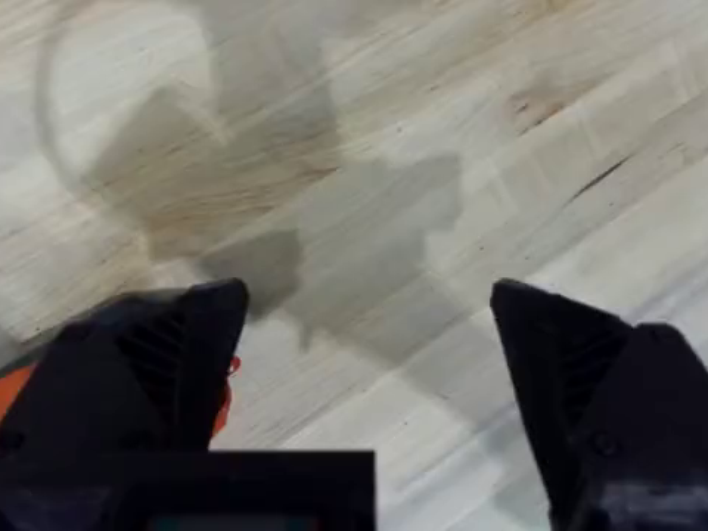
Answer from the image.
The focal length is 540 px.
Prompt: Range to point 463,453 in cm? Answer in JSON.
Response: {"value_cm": 40.3}

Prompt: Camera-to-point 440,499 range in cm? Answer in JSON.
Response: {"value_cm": 40.8}

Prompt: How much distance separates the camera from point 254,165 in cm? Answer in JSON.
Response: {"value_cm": 31.2}

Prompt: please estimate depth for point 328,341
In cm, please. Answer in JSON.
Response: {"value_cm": 35.2}

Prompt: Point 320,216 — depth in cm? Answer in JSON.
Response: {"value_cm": 33.0}

